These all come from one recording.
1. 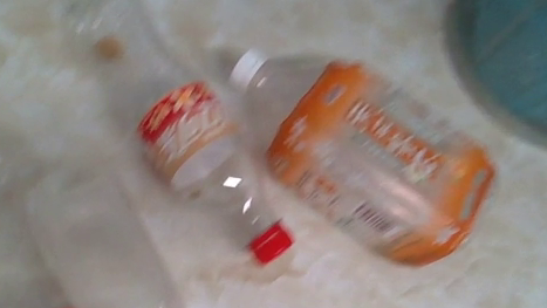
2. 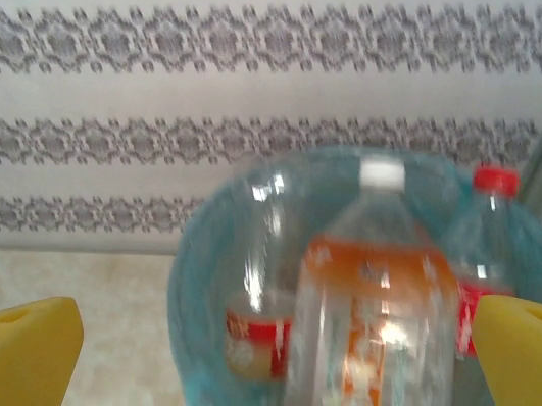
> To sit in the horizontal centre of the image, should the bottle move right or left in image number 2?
Left
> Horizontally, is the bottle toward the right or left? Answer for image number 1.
Right
